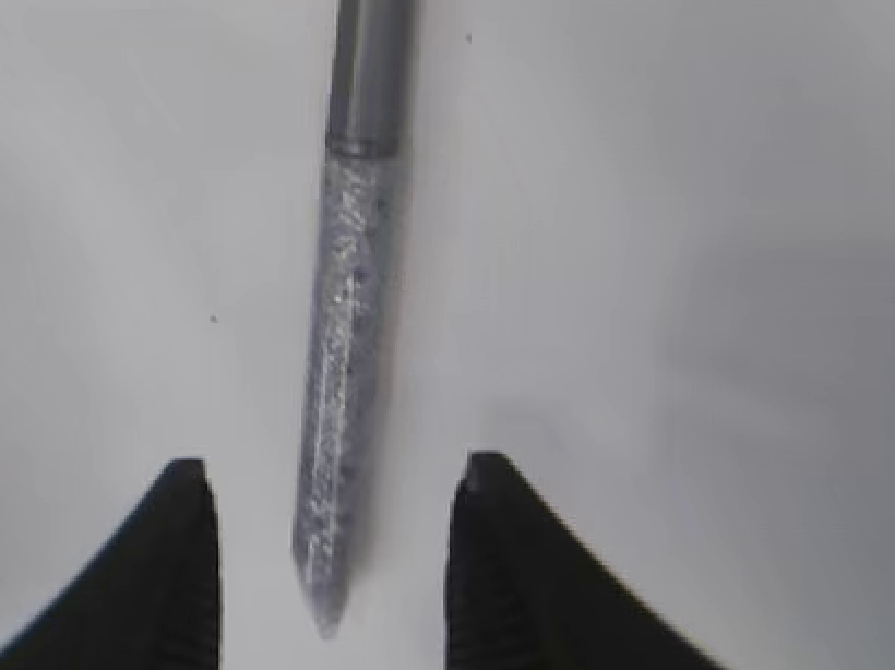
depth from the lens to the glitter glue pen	20.0 cm
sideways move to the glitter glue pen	0.6 cm to the right
